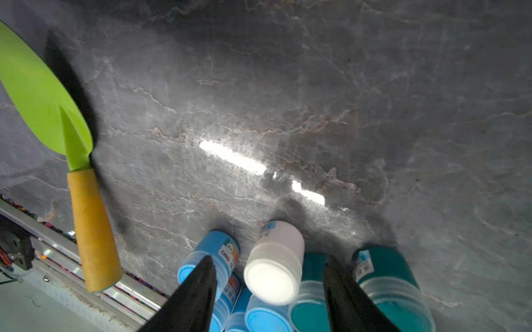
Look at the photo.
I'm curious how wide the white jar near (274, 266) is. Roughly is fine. 3 centimeters
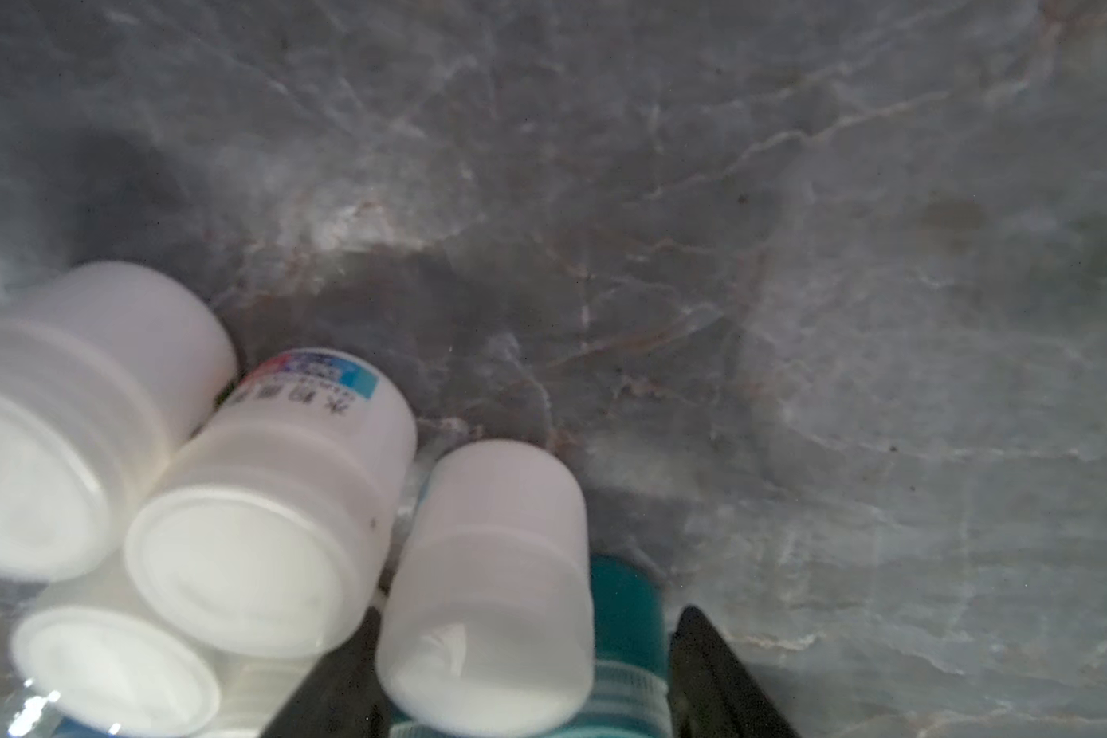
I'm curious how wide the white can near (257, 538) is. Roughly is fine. 3 centimeters
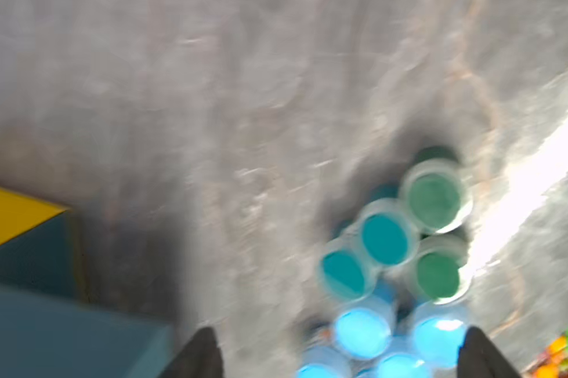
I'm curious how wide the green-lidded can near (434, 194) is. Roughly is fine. 3 centimeters
